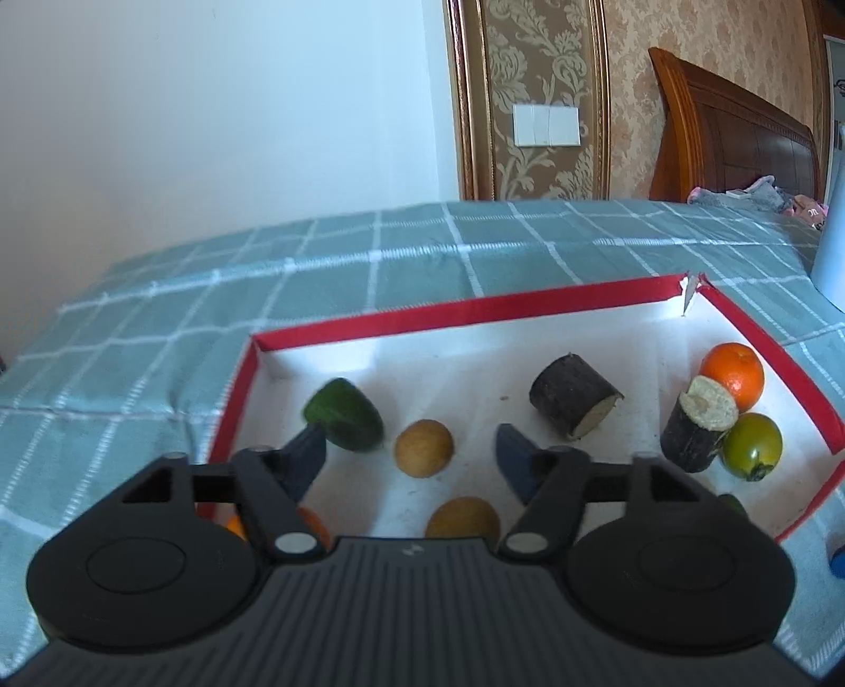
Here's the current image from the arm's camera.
1. If I want to set a napkin beside the orange seen at (734, 365) on the side away from the brown fruit seen at (423, 449), which side of the orange seen at (734, 365) is that in the image, left or right?
right
2. If this photo were flipped left-to-right, would the brown fruit seen at (423, 449) be to the right or left of the orange seen at (734, 365)?
right
